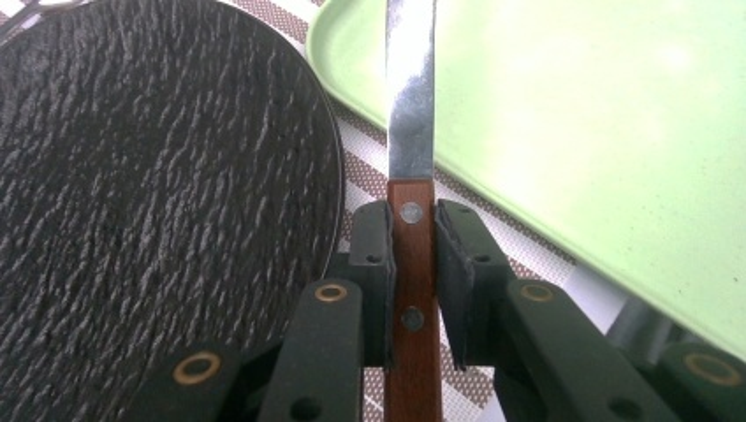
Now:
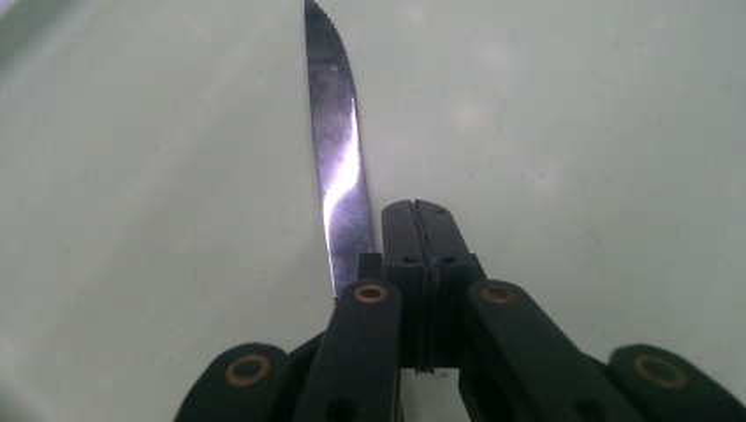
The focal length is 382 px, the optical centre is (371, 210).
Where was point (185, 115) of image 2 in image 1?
out of view
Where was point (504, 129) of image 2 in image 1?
out of view
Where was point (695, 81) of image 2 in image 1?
out of view
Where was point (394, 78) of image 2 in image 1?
out of view
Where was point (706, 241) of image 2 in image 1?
out of view
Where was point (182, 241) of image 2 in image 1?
[527, 64]
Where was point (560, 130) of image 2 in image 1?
out of view
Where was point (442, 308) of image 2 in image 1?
on the gripper
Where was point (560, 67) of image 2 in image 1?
out of view
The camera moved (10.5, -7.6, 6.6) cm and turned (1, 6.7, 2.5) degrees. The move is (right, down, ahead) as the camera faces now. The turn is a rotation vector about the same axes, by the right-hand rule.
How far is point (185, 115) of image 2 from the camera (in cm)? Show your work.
In image 1: out of view, so can't triangulate
Depth by eye ~ 12.6 cm
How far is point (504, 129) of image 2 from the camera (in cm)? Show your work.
In image 1: out of view, so can't triangulate
Depth by eye ~ 12.5 cm
